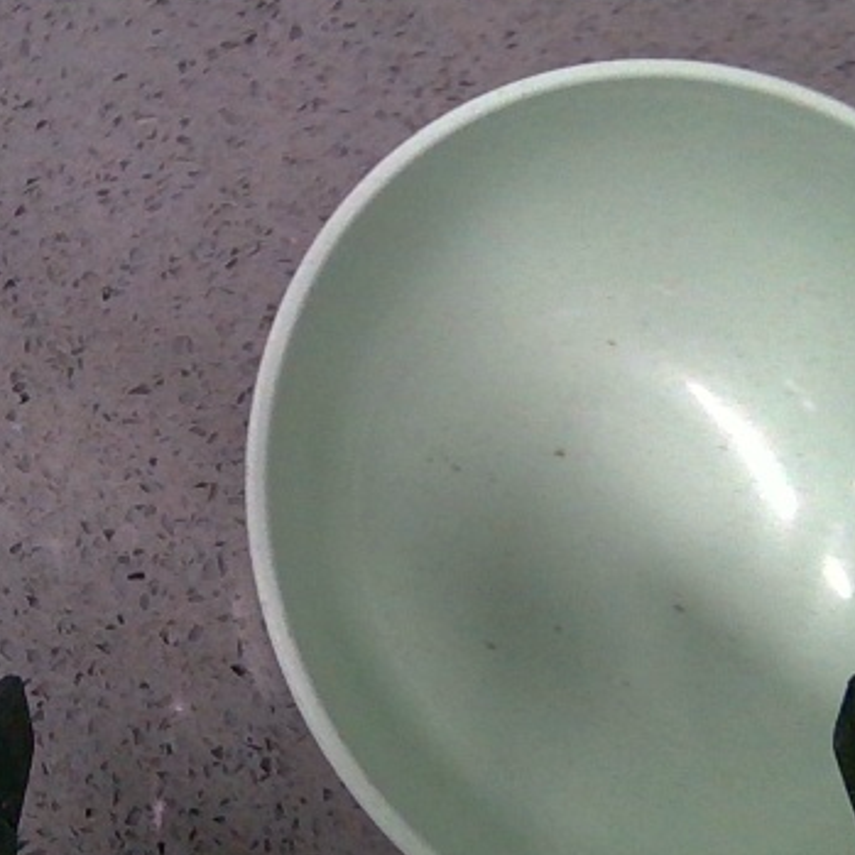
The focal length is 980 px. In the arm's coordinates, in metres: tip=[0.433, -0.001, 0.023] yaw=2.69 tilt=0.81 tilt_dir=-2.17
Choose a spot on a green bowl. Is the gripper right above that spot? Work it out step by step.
Green bowl: at (674, 412)
Spot straight below the gripper: (367, 713)
Error right in the picture: about 0.067 m
Error up in the picture: about 0.059 m
Picture right, in the arm's axes = (cos(yaw), sin(yaw)) = (cos(2.69), sin(2.69)) = (-0.900, 0.436)
Picture up, in the arm's axes = (-sin(yaw), cos(yaw)) = (-0.436, -0.900)
Move = error right * picture right + error up * picture up = 0.067 * (-0.900, 0.436) + 0.059 * (-0.436, -0.900) = (-0.086, -0.024) m
Target = tip + move = (0.433, -0.001) + (-0.086, -0.024) = (0.347, -0.025) m
Length of the move = sqrt((-0.086)^2 + (-0.024)^2) = 0.089 m
Lined up (within 0.02 m)? 0.089 >= 0.02, so no
